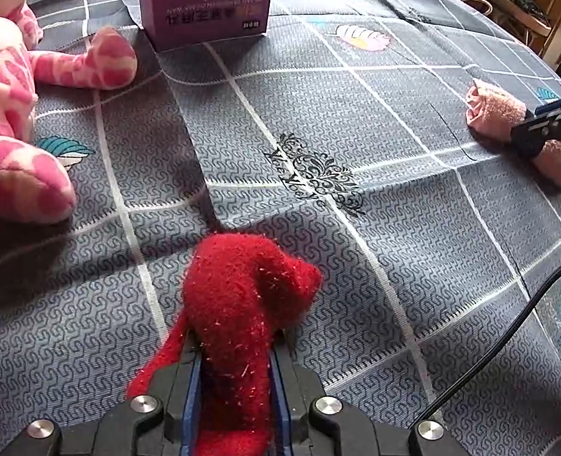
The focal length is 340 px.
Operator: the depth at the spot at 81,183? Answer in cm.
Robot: 16 cm.
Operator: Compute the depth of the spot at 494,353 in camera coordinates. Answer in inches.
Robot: 5 in.
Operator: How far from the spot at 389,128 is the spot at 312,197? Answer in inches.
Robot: 4 in.
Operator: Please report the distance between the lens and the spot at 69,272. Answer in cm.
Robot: 13 cm.
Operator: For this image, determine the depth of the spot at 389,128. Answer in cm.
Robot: 23 cm.
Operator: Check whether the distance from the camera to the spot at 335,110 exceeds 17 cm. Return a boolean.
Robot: True
